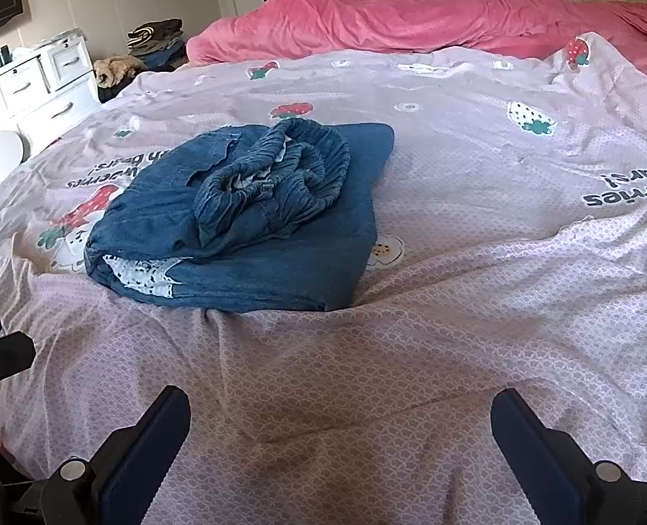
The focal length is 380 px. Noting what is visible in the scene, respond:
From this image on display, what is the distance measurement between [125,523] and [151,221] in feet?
0.590

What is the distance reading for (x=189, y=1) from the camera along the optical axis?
2393mm

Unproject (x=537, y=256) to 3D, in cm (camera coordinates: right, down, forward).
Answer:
(12.8, -0.5, 19.9)

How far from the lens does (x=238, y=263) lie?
0.202 meters

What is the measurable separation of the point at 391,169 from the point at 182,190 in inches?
6.91

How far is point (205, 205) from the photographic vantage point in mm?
203

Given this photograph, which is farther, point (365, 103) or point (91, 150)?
point (91, 150)

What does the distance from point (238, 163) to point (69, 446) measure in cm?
20.2

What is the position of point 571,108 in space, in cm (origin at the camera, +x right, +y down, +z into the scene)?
(31.2, -20.5, 37.3)

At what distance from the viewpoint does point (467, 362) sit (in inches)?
6.08

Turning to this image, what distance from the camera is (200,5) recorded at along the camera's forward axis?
254.8 cm

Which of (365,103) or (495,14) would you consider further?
(495,14)

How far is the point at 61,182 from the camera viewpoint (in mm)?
444

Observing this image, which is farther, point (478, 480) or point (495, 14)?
point (495, 14)

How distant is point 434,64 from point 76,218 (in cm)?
58.6

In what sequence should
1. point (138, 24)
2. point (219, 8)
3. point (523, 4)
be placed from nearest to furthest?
point (523, 4), point (138, 24), point (219, 8)

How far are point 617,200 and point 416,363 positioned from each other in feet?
0.751

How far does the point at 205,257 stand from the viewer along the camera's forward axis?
206 mm

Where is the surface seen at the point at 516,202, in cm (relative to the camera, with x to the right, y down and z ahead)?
(14.5, -4.7, 25.3)

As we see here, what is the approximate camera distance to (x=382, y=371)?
0.159 m

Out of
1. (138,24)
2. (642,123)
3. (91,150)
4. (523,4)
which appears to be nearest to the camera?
(642,123)

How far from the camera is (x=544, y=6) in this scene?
62.0cm

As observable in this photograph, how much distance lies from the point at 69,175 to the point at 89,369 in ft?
1.345
